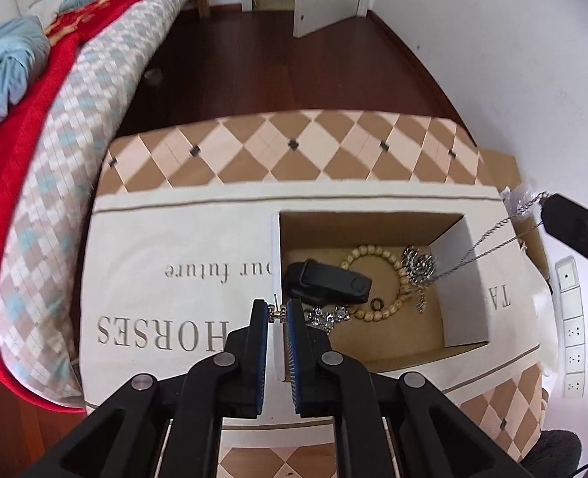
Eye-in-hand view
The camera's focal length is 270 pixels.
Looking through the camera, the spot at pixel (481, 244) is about 28.7 centimeters away.
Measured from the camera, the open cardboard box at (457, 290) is 22.4 centimeters away.
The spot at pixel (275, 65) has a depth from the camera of 109.2 centimeters.
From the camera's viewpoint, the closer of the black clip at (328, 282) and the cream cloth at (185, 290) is the black clip.
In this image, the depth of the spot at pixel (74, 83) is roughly 32.5 centimeters.
